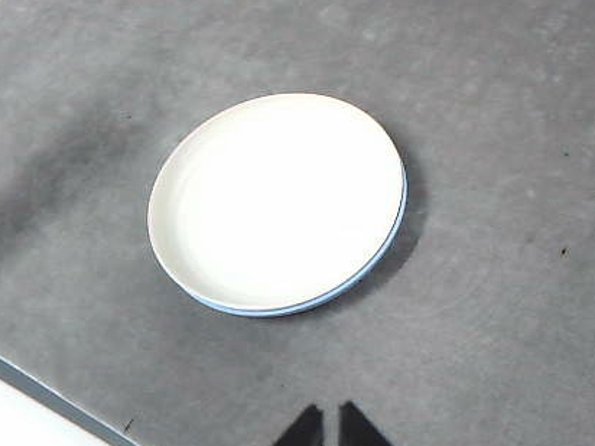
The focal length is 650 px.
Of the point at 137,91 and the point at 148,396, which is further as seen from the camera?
the point at 137,91

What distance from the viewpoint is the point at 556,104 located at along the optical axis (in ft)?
1.705

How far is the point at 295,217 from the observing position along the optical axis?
516mm

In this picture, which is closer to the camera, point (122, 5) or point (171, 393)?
point (171, 393)

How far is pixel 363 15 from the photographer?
653mm

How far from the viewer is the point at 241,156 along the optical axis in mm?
566

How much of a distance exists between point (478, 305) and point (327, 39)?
0.328 meters

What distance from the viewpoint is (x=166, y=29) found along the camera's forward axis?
73.2 cm

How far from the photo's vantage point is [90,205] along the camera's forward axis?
1.988 feet

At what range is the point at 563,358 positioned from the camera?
0.400 m

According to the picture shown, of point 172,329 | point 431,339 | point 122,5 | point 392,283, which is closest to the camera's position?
point 431,339

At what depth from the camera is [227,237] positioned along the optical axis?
0.522m

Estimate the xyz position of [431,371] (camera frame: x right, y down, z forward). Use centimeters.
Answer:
(8.8, 9.8, 42.0)

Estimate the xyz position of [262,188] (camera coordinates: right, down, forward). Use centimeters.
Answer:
(-2.9, -2.9, 54.4)

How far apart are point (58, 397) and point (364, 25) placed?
17.03 inches

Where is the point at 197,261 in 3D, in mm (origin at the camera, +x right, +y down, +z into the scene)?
(-78, 31, 510)

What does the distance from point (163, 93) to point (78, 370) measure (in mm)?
297

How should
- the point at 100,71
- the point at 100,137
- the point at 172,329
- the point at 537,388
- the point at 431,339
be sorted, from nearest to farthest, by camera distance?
the point at 537,388 < the point at 431,339 < the point at 172,329 < the point at 100,137 < the point at 100,71

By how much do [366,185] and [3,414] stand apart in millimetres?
326

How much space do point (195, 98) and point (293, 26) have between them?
0.124m

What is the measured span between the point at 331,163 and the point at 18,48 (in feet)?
1.511

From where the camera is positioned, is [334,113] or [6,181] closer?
[334,113]

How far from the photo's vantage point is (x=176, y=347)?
491 millimetres
